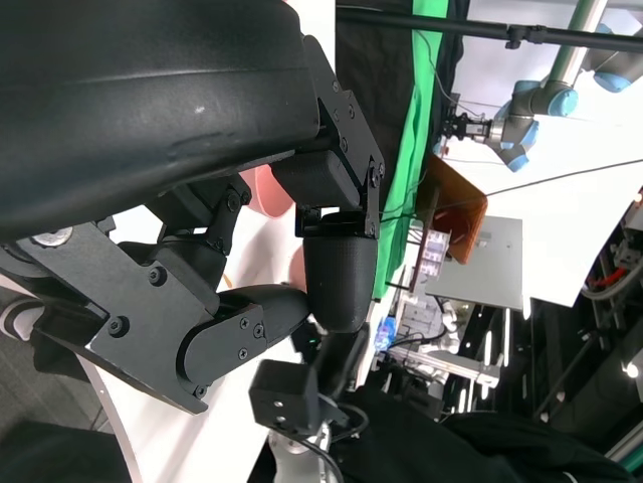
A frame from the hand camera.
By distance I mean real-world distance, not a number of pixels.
The segment joining point (567, 79) and point (63, 419) has a length of 172 cm.
From the lens, point (63, 419) is about 111 cm away.
Looking through the camera, point (567, 79) is about 113 cm away.
The range from the camera to point (597, 249) is 204 cm.
Point (487, 109) sits 199 cm from the camera.
The photo places point (601, 217) at a depth of 194 cm.
The Euclidean distance from point (604, 380) to point (597, 249) measures 221 cm.
The camera's distance to point (604, 380) is greater than its distance to point (552, 256) by 139 cm.
